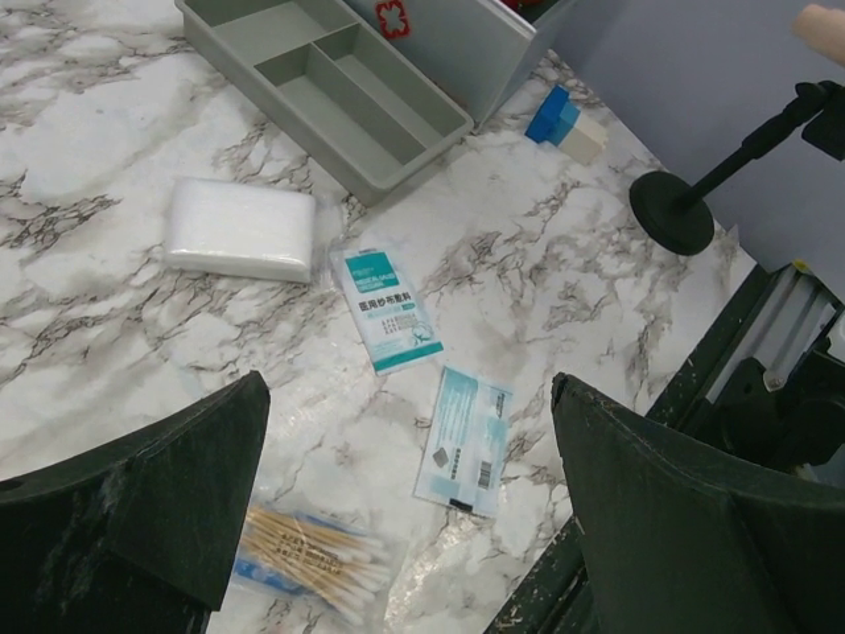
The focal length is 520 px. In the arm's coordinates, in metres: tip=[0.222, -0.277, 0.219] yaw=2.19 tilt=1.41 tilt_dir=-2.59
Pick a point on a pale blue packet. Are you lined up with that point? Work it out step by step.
Pale blue packet: pixel (462, 468)
Spot straight below the gripper: (293, 509)
Error right in the picture ≈ 0.113 m
Error up in the picture ≈ 0.035 m
Picture right, in the arm's axes = (cos(yaw), sin(yaw)) = (cos(2.19), sin(2.19)) = (-0.580, 0.814)
Picture up, in the arm's axes = (-sin(yaw), cos(yaw)) = (-0.814, -0.580)
Move = error right × picture right + error up × picture up = 0.113 × (-0.580, 0.814) + 0.035 × (-0.814, -0.580) = (-0.094, 0.072) m
Goal = tip + move = (0.222, -0.277) + (-0.094, 0.072) = (0.128, -0.205) m
Length of the move = √((-0.094)² + 0.072²) = 0.118 m
Lined up (within 0.02 m)? 0.118 ≥ 0.02, so no
